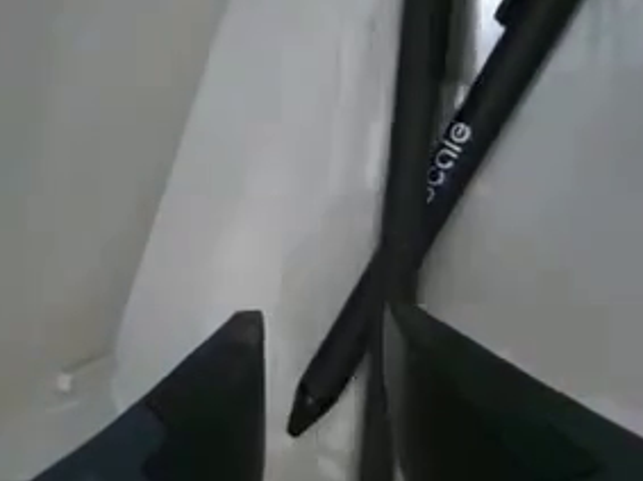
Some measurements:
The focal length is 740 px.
The distance between the lens and the white bin at 87,91 is 15.3 cm.
The distance between the lens and the spot at 503,100 is 15.8 cm.
The distance between the lens and the spot at 30,457 is 16.2 cm.
The distance between the lens and the spot at 196,420 is 7.0 cm.
The distance between the lens and the spot at 139,452 is 6.3 cm.
The distance between the lens and the spot at 591,116 is 15.9 cm.
The range from the camera to the spot at 144,1 is 16.2 cm.
